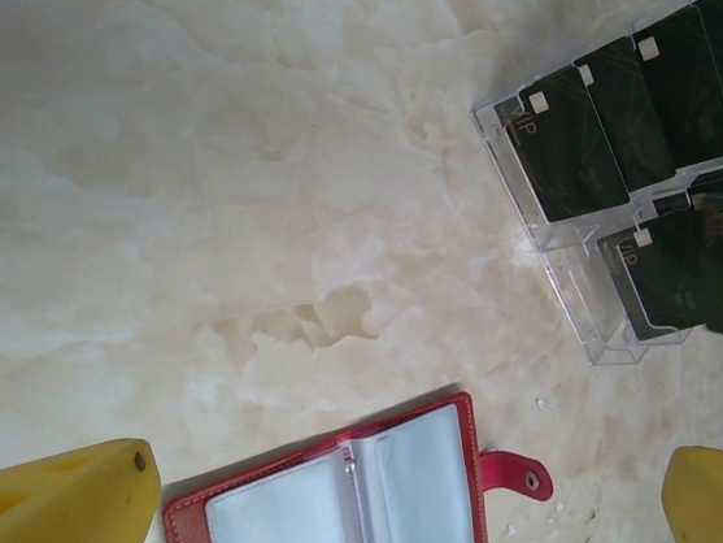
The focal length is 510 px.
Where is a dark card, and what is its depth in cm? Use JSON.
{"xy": [613, 73], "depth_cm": 27.1}
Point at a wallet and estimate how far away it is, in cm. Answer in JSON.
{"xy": [377, 505], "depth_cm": 24.4}
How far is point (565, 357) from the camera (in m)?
0.344
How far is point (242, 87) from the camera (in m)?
0.215
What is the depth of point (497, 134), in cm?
31.1
